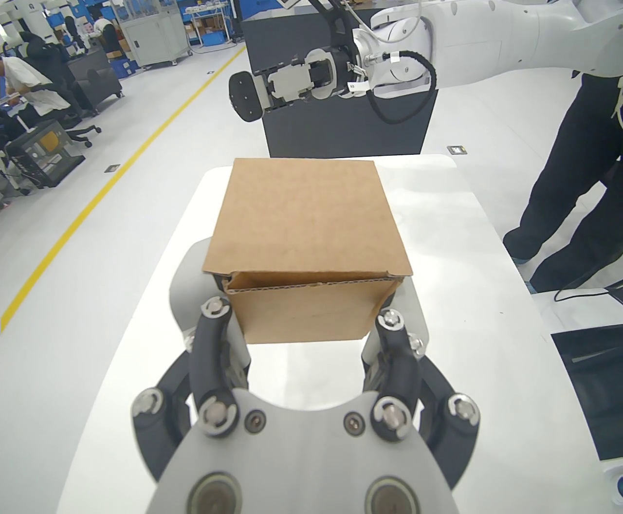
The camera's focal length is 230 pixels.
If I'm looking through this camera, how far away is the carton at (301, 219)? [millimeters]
107 mm
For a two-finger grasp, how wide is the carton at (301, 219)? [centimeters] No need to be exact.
8 cm
